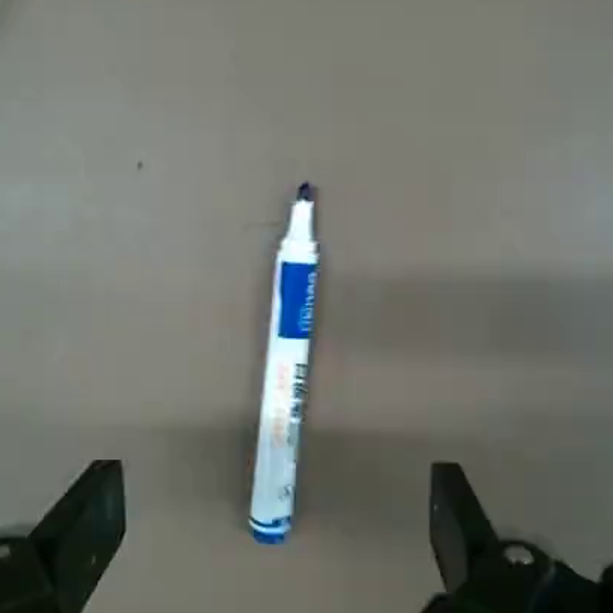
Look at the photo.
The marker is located 6.6 cm from the end effector's fingertips.
